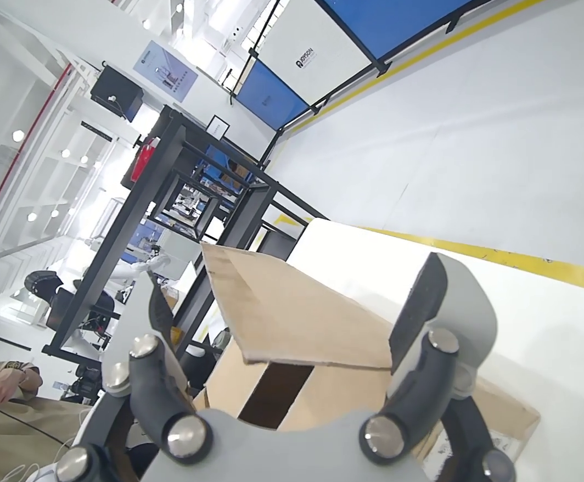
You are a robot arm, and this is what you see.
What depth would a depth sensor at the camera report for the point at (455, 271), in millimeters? 80 mm.
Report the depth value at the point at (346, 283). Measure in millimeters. 502 mm.
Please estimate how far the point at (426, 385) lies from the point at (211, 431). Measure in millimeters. 49 mm.
